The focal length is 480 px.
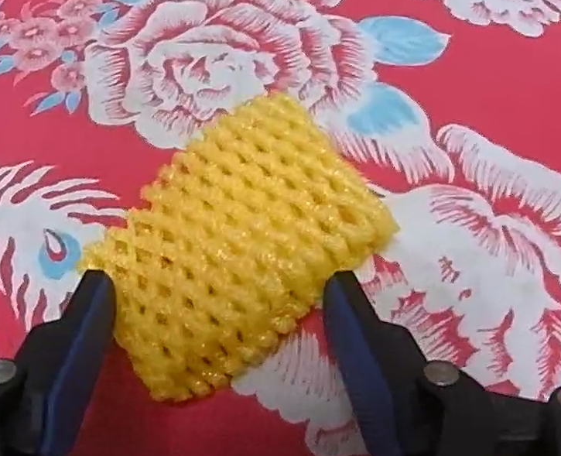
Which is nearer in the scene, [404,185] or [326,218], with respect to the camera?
[326,218]

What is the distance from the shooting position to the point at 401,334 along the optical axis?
0.315 ft

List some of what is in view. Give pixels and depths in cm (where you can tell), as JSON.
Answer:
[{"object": "soft yellow foam net", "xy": [240, 252]}, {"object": "tablecloth", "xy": [526, 58], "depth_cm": 18.1}]

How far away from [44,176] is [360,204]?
107 mm

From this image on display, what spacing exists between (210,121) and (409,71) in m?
0.08

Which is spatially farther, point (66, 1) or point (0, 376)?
point (66, 1)

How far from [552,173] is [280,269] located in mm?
109

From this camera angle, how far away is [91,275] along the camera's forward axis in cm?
10.9

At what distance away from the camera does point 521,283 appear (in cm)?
13.5

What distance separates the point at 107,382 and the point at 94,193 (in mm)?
63

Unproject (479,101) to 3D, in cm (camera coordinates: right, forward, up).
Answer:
(7.8, 16.8, 4.6)

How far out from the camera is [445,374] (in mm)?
83

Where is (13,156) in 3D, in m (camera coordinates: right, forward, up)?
(-0.098, 0.155, 0.024)

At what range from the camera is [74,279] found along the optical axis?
135 millimetres

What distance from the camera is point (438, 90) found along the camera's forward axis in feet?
0.56

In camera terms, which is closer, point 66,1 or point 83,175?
point 83,175

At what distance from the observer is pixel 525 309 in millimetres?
131

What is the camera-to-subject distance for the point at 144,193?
134 millimetres
